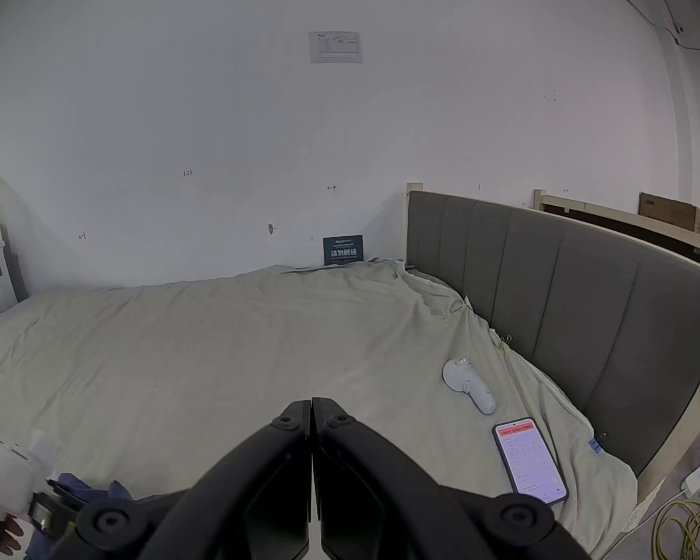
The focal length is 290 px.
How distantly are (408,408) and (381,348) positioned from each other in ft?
0.575

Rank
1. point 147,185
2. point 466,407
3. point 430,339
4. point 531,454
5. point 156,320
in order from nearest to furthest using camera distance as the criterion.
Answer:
point 531,454, point 466,407, point 430,339, point 156,320, point 147,185

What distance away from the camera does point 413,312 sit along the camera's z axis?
2.459 feet

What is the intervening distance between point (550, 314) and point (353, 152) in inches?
38.74

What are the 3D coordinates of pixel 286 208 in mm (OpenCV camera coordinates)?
(-264, -305, 1169)

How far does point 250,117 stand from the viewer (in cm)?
100.9

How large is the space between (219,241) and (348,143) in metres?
0.697

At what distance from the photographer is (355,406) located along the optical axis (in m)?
0.468

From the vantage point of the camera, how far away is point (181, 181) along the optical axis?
40.59 inches

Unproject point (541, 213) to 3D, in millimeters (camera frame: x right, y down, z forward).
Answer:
(381, -128, 484)

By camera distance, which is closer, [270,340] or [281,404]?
[281,404]

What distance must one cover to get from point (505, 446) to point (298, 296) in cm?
71.1

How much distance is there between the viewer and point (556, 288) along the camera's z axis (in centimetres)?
43.7

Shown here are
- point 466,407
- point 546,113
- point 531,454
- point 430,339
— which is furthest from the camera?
point 546,113

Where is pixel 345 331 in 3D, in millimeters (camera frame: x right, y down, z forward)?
(-10, 124, 690)

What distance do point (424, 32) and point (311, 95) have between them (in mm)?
651

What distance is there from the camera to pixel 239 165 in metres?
1.068

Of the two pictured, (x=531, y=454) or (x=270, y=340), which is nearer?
(x=531, y=454)

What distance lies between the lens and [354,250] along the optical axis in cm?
128.9

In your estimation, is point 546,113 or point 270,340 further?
point 546,113

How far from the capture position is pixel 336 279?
1048 mm

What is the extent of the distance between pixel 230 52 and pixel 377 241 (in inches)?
41.98

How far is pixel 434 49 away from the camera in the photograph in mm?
1037
